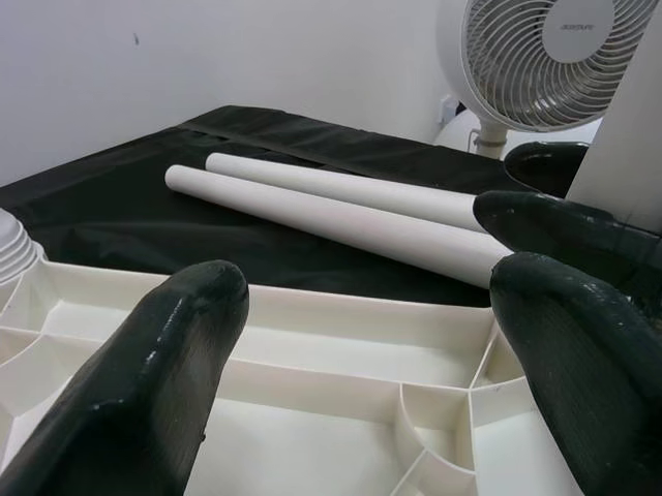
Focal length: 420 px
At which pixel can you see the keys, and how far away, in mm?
The camera can't see the keys from here.
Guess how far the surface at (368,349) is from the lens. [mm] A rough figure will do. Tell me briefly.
The camera is 234 mm from the surface at (368,349).
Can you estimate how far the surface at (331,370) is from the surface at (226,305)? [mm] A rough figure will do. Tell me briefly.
Straight line: 146 mm.
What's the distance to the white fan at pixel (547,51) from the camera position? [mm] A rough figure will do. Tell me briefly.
It's about 497 mm away.
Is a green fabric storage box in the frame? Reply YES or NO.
NO.
